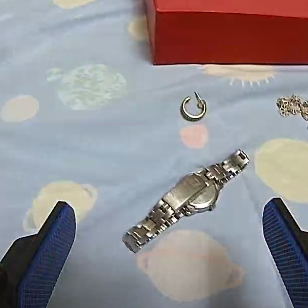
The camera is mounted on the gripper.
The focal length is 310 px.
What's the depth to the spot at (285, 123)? Roughly 210 mm from the viewpoint.
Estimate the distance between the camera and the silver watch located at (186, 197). It's about 174 mm away.
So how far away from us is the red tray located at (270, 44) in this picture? It's about 227 mm away.
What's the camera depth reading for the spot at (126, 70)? I'd estimate 236 mm.
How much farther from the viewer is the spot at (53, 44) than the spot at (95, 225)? Roughly 89 mm.
